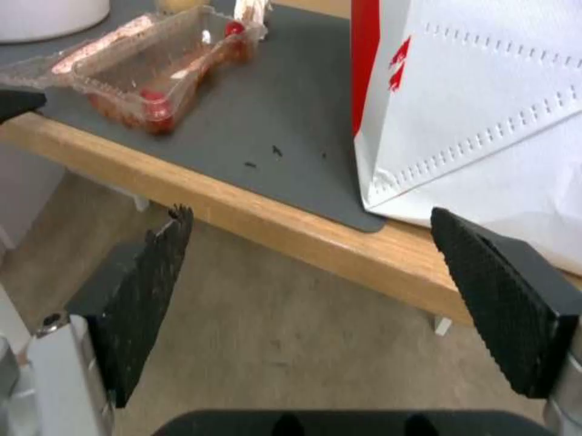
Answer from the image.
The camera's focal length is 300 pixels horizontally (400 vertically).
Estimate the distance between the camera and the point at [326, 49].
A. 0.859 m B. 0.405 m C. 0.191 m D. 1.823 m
B
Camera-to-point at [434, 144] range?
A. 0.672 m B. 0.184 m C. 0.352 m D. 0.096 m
B
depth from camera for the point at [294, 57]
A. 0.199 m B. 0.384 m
B
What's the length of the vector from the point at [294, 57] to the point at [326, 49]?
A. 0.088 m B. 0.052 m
B
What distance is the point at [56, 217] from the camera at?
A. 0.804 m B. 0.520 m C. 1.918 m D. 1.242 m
D
